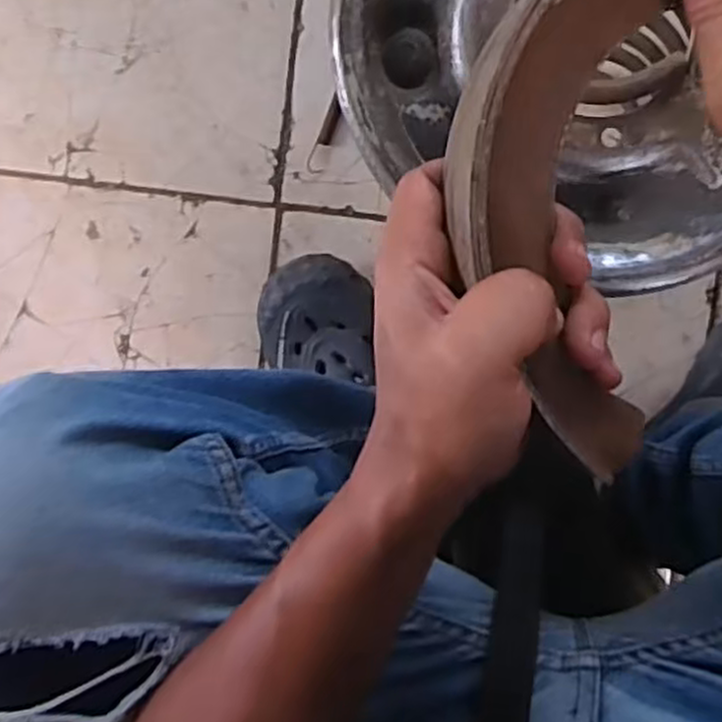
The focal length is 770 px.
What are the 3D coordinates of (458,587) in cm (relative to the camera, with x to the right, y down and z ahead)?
(5.9, 13.2, 46.9)

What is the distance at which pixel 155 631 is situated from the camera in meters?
0.339

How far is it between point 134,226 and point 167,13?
203mm

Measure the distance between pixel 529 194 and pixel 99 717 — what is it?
0.881 feet

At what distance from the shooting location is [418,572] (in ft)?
1.015

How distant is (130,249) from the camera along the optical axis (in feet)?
2.484

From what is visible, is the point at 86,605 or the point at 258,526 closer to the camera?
the point at 86,605

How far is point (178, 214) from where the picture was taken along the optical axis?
0.741 meters

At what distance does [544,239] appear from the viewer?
272 millimetres

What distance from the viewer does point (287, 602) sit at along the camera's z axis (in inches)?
11.69

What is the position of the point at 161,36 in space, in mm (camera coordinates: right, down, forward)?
(-187, -306, 719)

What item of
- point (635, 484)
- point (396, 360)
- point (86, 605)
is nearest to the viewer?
point (396, 360)

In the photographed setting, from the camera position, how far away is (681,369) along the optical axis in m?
0.678

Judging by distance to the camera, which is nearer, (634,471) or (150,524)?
(150,524)

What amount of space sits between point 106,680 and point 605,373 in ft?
0.763

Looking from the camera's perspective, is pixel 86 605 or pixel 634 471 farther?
pixel 634 471

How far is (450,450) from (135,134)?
59.4 cm

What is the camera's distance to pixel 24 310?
789 millimetres

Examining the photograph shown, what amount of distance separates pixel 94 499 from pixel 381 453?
124mm

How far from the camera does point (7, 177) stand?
766 mm

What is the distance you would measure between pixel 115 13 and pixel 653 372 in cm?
60.3

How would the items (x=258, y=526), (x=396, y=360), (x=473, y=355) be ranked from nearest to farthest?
(x=473, y=355)
(x=396, y=360)
(x=258, y=526)

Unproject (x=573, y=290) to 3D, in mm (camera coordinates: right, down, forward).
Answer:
(78, -26, 276)
